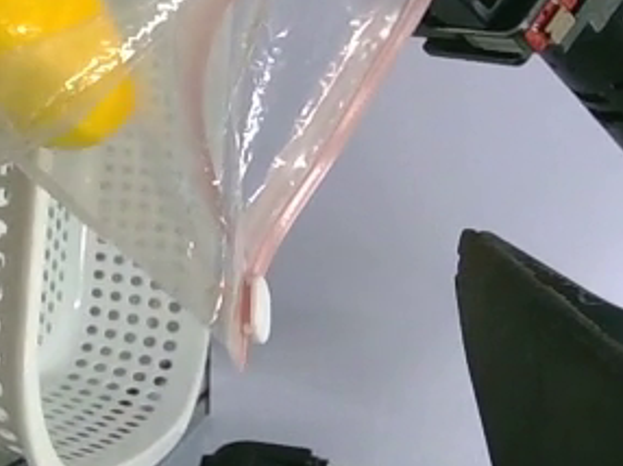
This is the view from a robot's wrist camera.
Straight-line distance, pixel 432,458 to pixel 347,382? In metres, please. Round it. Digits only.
0.10
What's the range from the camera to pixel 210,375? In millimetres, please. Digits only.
858
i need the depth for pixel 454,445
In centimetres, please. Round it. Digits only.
81
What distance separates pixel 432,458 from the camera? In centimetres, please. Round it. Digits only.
82
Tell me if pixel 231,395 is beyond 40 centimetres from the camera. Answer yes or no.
Yes
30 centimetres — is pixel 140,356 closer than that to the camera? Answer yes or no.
No
